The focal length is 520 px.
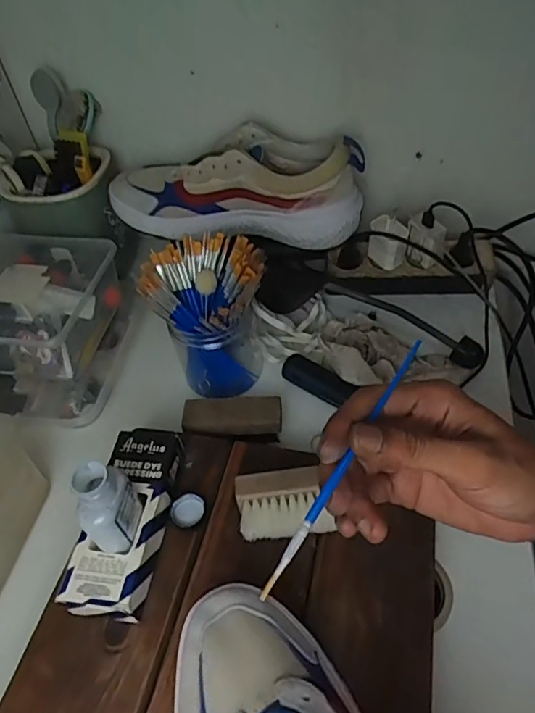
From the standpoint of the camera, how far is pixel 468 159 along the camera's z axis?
0.596 meters

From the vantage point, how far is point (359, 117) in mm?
610

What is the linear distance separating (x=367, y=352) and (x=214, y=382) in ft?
0.554

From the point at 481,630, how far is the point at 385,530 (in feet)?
0.995

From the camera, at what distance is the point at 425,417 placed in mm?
293

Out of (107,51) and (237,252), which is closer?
(237,252)

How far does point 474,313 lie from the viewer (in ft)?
2.104

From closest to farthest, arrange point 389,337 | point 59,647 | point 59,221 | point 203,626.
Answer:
point 203,626 → point 59,647 → point 389,337 → point 59,221

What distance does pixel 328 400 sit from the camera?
21.07 inches

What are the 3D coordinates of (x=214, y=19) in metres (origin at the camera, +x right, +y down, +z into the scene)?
(-0.060, -0.383, 0.588)

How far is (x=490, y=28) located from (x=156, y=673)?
484 millimetres

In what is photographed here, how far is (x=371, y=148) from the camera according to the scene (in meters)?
0.658

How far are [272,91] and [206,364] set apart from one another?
0.380m

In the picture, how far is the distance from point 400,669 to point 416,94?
48.5cm

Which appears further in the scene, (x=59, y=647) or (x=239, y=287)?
(x=239, y=287)

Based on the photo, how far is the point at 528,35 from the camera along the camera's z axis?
0.338 meters

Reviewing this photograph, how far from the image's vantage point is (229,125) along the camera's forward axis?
2.444ft

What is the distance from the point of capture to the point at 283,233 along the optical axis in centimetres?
59.9

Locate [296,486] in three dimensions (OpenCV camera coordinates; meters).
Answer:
(0.023, 0.103, 0.410)

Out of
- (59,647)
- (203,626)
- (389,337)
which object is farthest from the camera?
(389,337)

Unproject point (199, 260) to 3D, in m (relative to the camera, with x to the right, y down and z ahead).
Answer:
(-0.070, -0.099, 0.532)

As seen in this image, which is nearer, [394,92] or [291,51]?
[394,92]

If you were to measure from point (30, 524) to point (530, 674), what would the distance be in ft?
1.525
